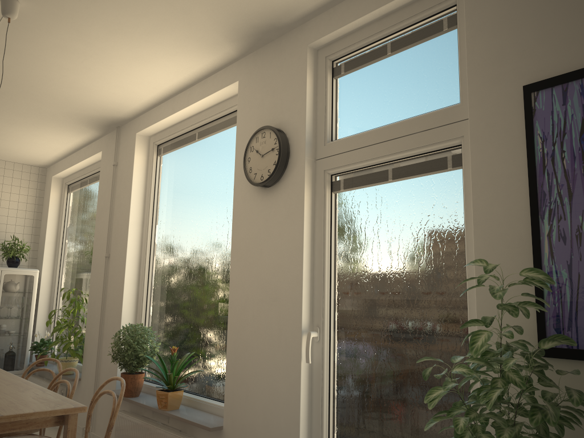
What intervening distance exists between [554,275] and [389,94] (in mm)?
1245

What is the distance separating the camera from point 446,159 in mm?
2286

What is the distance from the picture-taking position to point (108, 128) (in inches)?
193

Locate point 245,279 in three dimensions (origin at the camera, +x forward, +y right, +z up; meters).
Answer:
(3.08, -0.28, -0.39)

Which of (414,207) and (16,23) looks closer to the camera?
(414,207)

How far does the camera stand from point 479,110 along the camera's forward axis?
6.79 feet

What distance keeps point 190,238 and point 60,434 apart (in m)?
1.58

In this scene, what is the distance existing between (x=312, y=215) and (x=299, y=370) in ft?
2.72

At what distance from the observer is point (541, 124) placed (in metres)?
1.86

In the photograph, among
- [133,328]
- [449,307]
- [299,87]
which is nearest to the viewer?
[449,307]

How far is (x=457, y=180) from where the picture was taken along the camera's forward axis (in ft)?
7.32

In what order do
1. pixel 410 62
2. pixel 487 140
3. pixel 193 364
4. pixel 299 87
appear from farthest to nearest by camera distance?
pixel 193 364
pixel 299 87
pixel 410 62
pixel 487 140

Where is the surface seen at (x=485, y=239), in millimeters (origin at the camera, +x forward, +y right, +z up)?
(1975, 756, -96)

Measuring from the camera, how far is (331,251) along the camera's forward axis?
2.74 m

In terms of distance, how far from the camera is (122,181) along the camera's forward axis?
4653 mm

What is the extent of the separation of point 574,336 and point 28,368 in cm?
362

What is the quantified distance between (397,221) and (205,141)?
204 cm

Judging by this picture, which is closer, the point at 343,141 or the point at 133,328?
the point at 343,141

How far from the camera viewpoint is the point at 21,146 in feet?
18.2

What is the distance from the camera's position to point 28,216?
20.5 feet

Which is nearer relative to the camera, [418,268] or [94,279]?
[418,268]

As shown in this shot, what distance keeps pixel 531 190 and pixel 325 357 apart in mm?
1349

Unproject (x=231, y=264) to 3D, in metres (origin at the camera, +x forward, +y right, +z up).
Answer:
(3.21, -0.39, -0.31)
